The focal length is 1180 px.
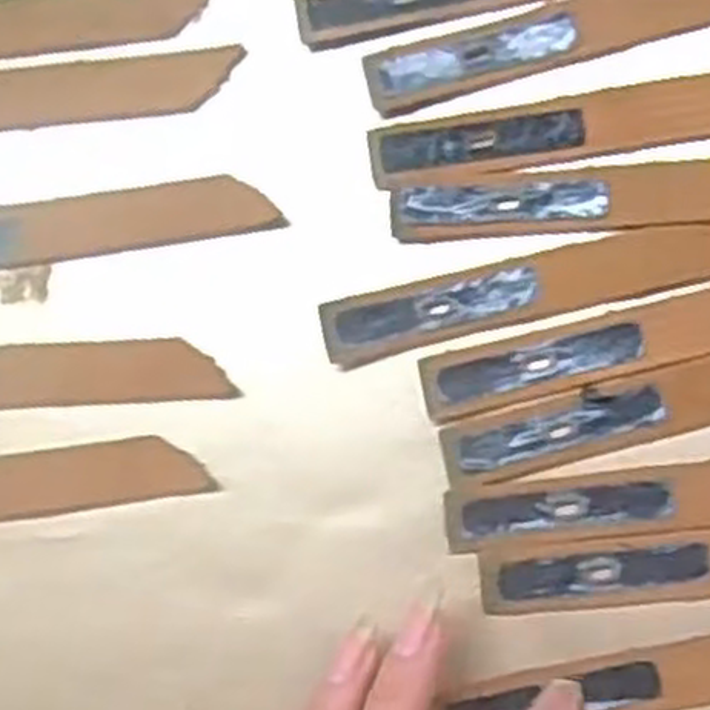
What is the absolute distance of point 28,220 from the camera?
0.333m

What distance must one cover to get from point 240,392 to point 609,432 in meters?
0.097

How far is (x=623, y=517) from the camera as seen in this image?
290 millimetres

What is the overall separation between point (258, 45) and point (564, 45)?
0.082 metres

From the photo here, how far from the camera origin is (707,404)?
28.7 cm

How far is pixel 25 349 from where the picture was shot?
32.8 centimetres

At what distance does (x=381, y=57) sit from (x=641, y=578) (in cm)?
15.1

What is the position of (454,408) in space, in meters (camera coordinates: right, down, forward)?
(0.026, 0.014, 0.301)

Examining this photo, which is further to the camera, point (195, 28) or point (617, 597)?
point (195, 28)

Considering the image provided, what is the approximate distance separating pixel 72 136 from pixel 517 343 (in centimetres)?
13.3

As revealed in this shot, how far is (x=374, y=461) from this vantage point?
308 millimetres

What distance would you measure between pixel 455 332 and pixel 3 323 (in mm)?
121

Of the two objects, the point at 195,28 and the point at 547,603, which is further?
the point at 195,28

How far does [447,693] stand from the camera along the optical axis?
297 mm

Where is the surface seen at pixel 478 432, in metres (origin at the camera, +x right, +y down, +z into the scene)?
(0.032, 0.020, 0.298)

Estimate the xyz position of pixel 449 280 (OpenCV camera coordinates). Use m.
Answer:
(0.025, -0.019, 0.305)

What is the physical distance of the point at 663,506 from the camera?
28.7cm

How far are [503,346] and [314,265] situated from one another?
0.177 ft

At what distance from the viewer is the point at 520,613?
0.294 m

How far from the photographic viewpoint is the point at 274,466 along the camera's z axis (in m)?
0.314
